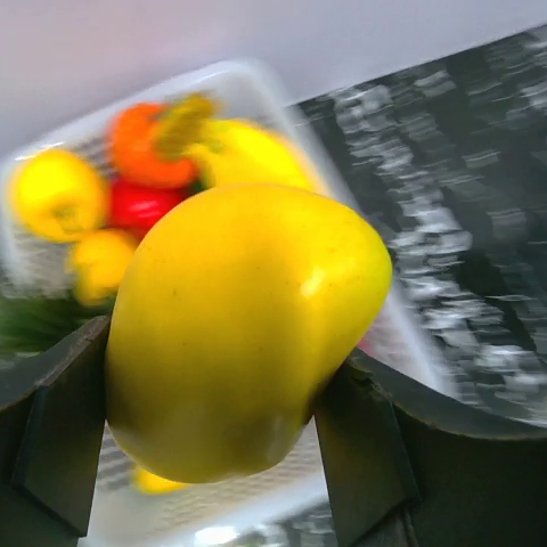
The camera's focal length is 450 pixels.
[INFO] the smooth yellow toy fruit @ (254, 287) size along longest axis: 3.4 in
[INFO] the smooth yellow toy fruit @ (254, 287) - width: 2.2 in
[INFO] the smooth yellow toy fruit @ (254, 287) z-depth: 3.7 in
